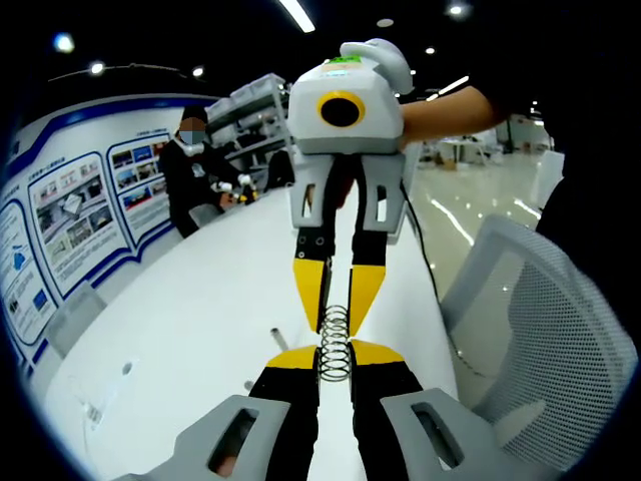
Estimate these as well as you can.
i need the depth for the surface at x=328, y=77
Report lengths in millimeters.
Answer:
91 mm
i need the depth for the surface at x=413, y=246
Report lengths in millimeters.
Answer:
465 mm
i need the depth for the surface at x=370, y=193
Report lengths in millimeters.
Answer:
139 mm
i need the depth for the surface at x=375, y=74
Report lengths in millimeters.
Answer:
89 mm
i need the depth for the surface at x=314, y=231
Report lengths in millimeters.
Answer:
140 mm
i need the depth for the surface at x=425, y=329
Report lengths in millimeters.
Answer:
263 mm
